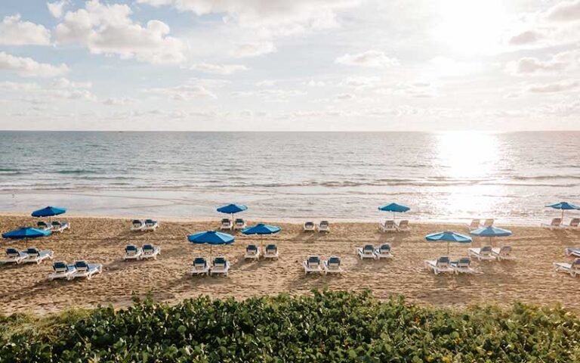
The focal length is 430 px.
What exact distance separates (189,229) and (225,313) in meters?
15.4

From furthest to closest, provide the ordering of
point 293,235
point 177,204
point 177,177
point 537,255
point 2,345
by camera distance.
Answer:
point 177,177 → point 177,204 → point 293,235 → point 537,255 → point 2,345

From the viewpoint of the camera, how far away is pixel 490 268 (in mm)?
17062

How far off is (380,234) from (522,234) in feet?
25.1

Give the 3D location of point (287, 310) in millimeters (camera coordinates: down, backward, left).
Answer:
(2761, -9164, 57)

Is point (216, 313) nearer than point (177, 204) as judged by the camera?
Yes

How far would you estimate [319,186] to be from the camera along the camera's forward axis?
158ft

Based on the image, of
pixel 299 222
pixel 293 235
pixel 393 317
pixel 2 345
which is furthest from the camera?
pixel 299 222

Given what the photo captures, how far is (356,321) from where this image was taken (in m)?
8.77

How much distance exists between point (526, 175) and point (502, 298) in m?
53.2

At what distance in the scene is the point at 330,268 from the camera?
16.2 m

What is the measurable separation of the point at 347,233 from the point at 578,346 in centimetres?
1570

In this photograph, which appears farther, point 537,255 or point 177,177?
point 177,177

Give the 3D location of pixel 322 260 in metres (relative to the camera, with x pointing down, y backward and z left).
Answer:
(3.31, -17.94, -1.35)

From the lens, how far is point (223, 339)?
7.80 m

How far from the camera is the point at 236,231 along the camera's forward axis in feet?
77.7

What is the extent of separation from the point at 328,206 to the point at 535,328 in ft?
87.1

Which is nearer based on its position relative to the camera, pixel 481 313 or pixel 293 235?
pixel 481 313

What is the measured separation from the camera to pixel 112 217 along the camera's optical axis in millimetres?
29188

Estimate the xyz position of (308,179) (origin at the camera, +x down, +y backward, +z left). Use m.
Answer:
(-0.24, -54.03, -2.34)

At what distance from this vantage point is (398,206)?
914 inches

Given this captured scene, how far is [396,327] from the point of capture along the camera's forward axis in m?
8.51

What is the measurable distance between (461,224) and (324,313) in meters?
19.5
